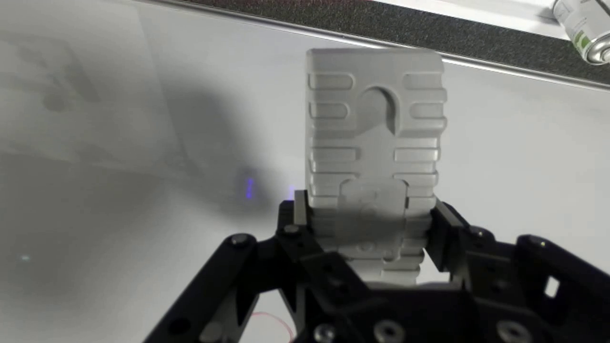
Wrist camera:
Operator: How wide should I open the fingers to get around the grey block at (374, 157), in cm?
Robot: approximately 5.3cm
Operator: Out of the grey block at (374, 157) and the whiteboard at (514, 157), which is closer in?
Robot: the grey block
